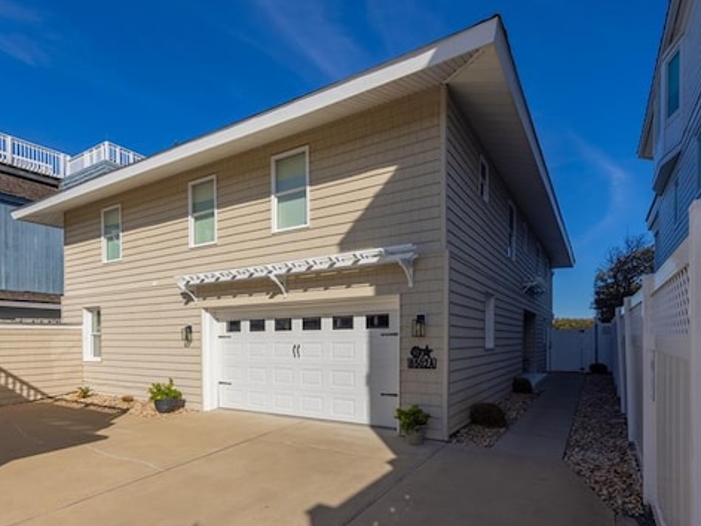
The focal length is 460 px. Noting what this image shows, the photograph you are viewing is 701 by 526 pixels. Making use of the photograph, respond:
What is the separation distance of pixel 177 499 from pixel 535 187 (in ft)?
31.7

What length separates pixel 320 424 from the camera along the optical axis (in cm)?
745

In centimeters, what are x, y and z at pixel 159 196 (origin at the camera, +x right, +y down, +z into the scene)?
(-416, -144, 1004)

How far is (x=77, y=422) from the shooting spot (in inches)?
322

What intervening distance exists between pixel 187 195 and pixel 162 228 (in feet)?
3.31

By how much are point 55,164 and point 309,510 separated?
713 inches

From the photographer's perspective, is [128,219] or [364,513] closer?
[364,513]

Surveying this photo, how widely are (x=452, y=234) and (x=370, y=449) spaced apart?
3.25 m

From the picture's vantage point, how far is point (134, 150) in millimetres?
17628

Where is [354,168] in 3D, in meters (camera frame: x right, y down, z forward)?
(0.06, -1.52, 7.40)

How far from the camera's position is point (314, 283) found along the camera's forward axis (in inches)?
300

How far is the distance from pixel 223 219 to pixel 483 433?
5984mm

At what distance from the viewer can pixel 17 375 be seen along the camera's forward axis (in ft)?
34.3

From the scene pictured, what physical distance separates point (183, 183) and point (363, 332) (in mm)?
5164

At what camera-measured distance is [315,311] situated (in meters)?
7.87

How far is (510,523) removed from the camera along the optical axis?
3.88m

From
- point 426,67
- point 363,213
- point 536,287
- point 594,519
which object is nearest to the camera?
point 594,519

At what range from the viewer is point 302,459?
18.6ft

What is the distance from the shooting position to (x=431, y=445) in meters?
6.20

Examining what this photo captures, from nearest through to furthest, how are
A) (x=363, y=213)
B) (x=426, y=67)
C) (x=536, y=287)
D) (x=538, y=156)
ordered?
(x=426, y=67)
(x=363, y=213)
(x=538, y=156)
(x=536, y=287)

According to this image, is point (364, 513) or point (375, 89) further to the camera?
point (375, 89)

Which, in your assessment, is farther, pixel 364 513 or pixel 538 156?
pixel 538 156

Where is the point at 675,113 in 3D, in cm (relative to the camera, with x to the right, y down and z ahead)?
(795, -366, 1117)
